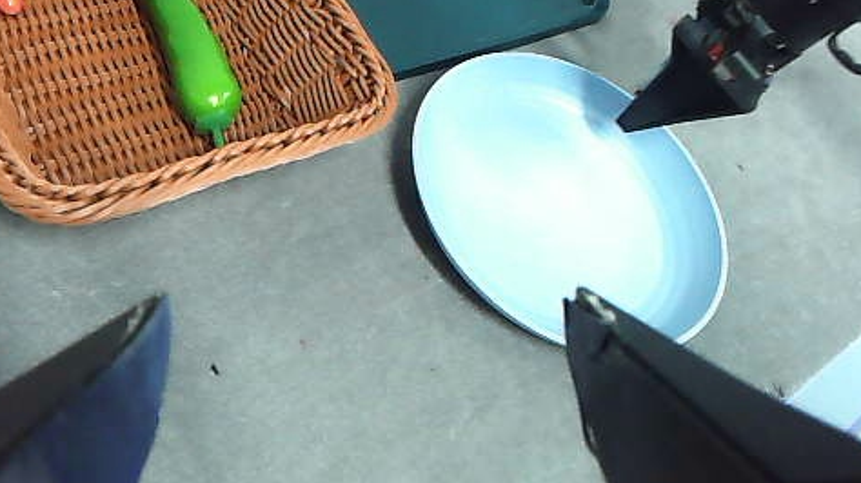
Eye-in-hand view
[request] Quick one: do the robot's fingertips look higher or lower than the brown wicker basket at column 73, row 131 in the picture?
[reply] In the picture, the robot's fingertips appear lower than the brown wicker basket at column 73, row 131.
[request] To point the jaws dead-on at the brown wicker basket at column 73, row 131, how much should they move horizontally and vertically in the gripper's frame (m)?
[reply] Move the gripper 0.142m to the left and 0.057m down.
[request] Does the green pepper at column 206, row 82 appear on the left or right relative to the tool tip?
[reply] Left for the green pepper.
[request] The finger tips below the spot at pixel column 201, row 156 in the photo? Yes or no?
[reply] Yes.
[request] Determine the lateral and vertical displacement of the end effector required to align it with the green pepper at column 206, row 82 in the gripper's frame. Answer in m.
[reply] In gripper coordinates, pointing the fingers straight at the green pepper at column 206, row 82 calls for a shift of 0.080m to the left and 0.036m down.
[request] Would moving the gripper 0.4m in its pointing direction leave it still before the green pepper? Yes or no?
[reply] No.
